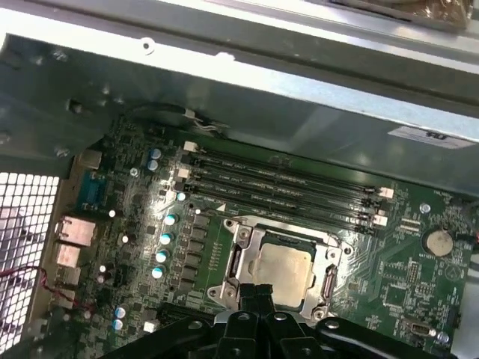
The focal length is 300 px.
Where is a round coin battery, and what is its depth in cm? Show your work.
Pixel: (435, 241)
Opposite edges: (423, 243), (453, 243)
Size in the image = 453 - 423 = 30 px
Physical size ≈ 2.2 cm
Distance = focal length * physical size / size in the image = 300 * 2.2 / 30 = 22.0 cm
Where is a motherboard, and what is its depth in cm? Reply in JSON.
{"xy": [408, 280], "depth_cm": 22.9}
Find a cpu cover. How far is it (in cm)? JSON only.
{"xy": [258, 238], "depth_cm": 22.3}
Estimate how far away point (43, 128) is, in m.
0.139
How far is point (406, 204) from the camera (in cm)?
23.1
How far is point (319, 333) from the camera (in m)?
0.105
